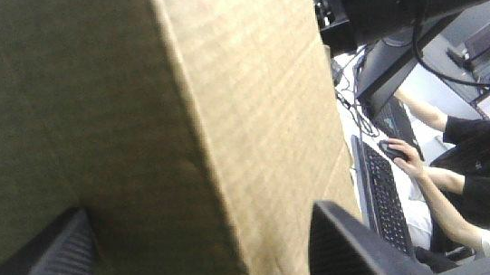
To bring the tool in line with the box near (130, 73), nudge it left.
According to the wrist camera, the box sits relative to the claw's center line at 5 centimetres up.
